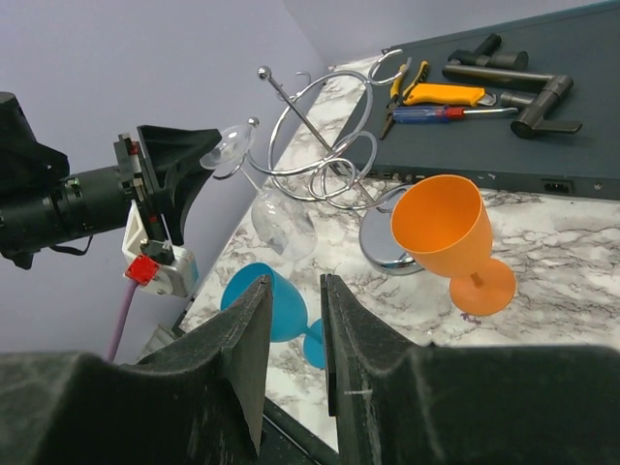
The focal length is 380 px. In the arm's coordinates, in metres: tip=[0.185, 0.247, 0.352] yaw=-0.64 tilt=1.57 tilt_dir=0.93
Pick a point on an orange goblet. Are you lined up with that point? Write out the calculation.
Orange goblet: at (440, 218)
Spot straight below the gripper: (505, 440)
Error right in the picture ≈ 0.023 m (as if seen from straight overhead; perspective puts the point's pixel left of the landing spot)
Error up in the picture ≈ 0.184 m
Picture right, in the arm's axes = (cos(yaw), sin(yaw)) = (cos(-0.64), sin(-0.64)) = (0.802, -0.597)
Picture up, in the arm's axes = (-sin(yaw), cos(yaw)) = (0.597, 0.802)
Move = error right × picture right + error up × picture up = 0.023 × (0.802, -0.597) + 0.184 × (0.597, 0.802) = (0.128, 0.134) m
New position = tip + move = (0.185, 0.247) + (0.128, 0.134) = (0.313, 0.381) m
Distance to move = √(0.128² + 0.134²) = 0.185 m
Lined up (within 0.02 m)? 0.185 ≥ 0.02, so no
